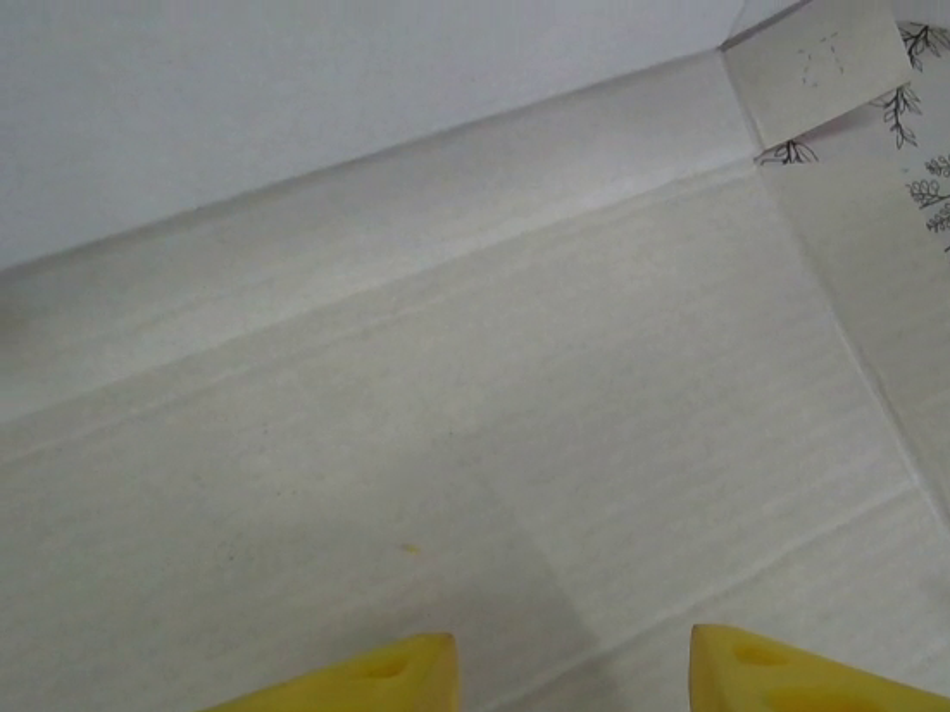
1. Which way is the creased off-white card at (833,56), left or right of the gripper jaws?
right
2. tcp to the creased off-white card at (833,56) along the approach axis, how far
105 millimetres
3. Find how much the creased off-white card at (833,56) is above or below the end effector axis, per the wrist camera.
up 79 millimetres
